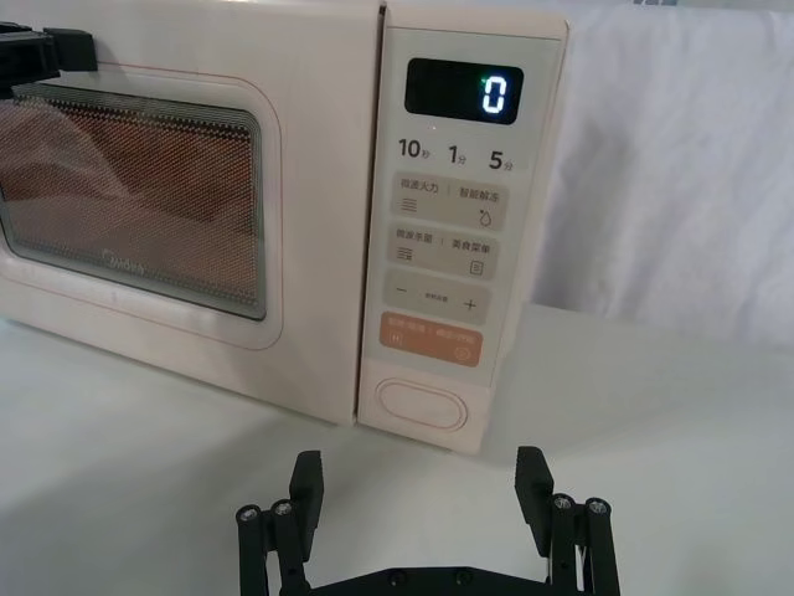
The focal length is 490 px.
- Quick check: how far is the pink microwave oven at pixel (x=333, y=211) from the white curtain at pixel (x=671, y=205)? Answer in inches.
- about 17.2 in
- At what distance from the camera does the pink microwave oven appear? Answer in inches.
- about 10.3 in
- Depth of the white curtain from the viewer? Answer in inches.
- about 21.0 in
